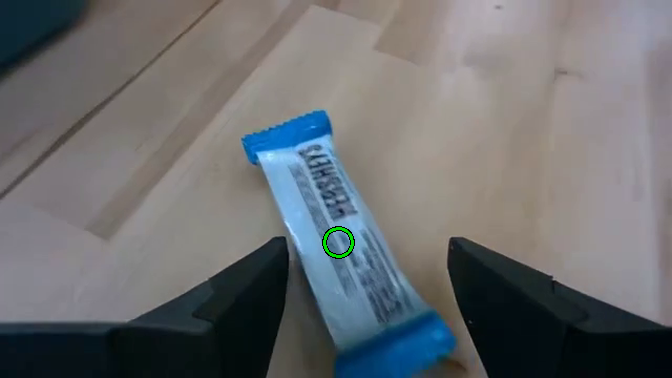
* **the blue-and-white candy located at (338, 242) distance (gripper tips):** 0.5 inches
